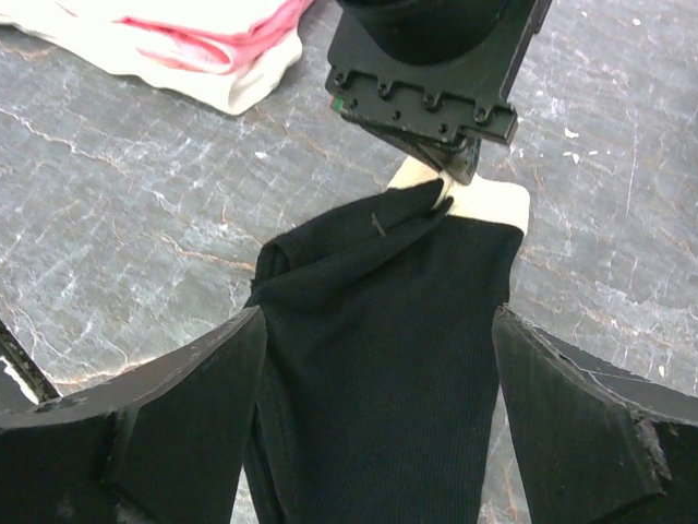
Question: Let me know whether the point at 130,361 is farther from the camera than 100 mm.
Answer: yes

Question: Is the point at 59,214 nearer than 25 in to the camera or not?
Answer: yes

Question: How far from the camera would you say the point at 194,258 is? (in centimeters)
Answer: 26.1 cm

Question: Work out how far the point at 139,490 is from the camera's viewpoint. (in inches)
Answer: 2.9 in

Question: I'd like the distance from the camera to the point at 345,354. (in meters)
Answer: 0.233 m

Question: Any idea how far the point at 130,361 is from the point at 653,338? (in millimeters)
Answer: 280 mm

